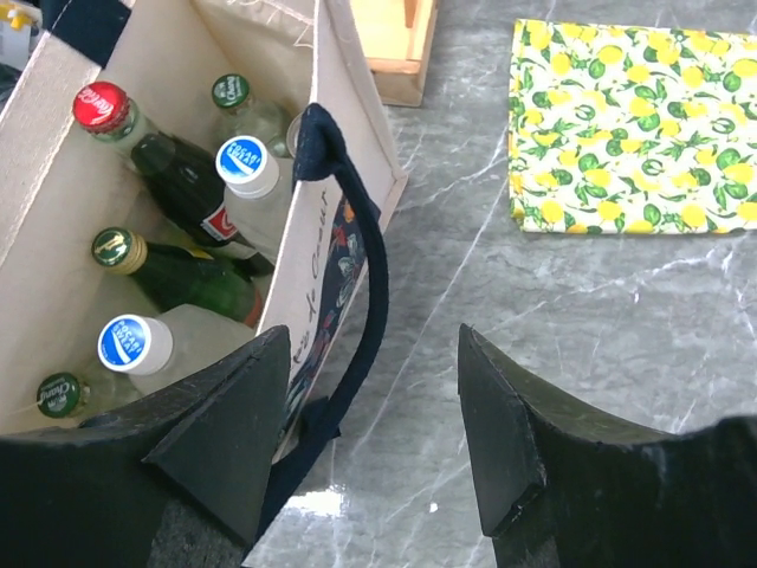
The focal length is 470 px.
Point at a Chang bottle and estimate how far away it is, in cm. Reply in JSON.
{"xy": [248, 115], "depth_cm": 33.5}
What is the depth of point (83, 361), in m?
0.31
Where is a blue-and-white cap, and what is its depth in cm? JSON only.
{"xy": [245, 165], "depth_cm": 26.0}
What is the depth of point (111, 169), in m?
0.29
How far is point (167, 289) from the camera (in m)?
0.33
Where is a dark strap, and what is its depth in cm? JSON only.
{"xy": [90, 24], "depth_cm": 24.7}
